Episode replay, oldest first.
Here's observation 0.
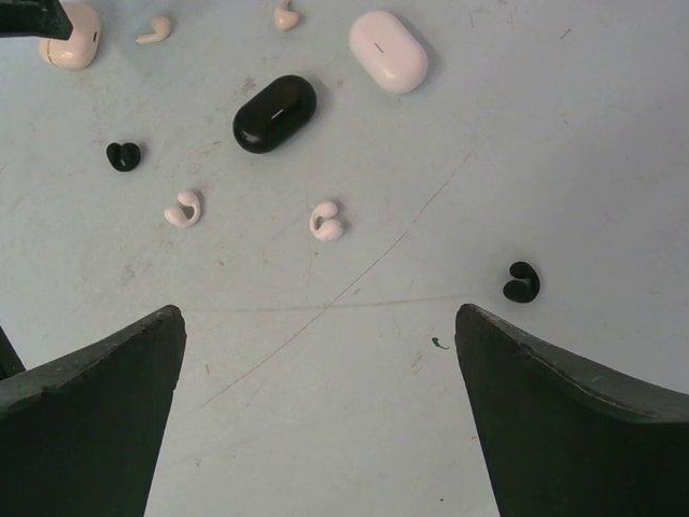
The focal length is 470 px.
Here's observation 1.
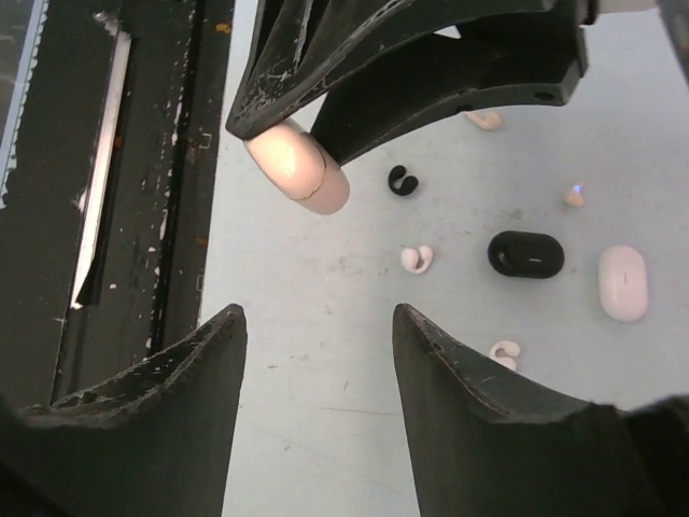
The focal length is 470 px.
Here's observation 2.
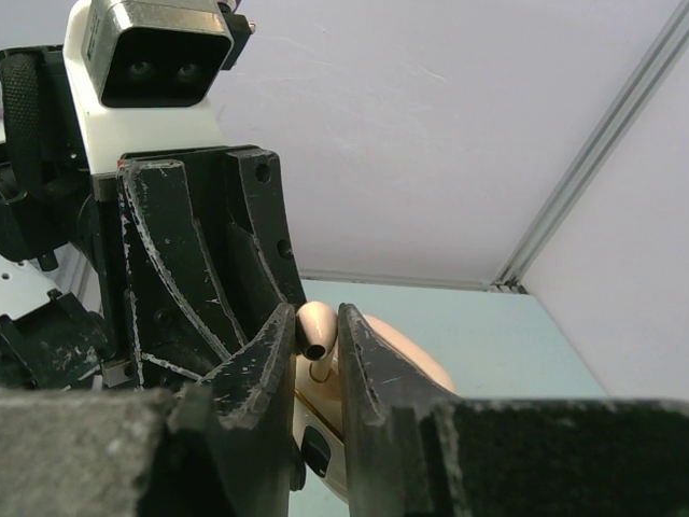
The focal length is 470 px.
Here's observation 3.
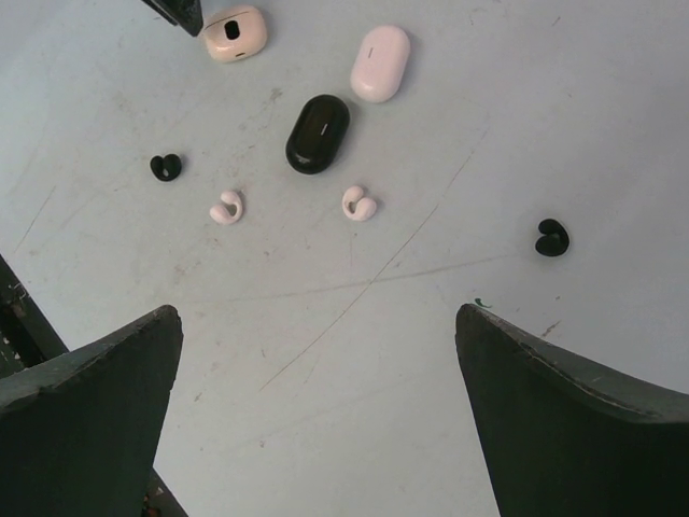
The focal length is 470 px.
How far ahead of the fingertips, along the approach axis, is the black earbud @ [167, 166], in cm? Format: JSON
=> {"answer_cm": 22.1}
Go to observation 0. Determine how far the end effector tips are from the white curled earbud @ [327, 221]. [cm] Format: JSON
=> {"answer_cm": 17.6}
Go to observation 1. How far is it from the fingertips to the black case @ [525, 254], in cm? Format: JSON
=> {"answer_cm": 28.6}
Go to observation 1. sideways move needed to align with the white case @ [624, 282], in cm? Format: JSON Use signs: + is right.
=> {"right_cm": 26.0}
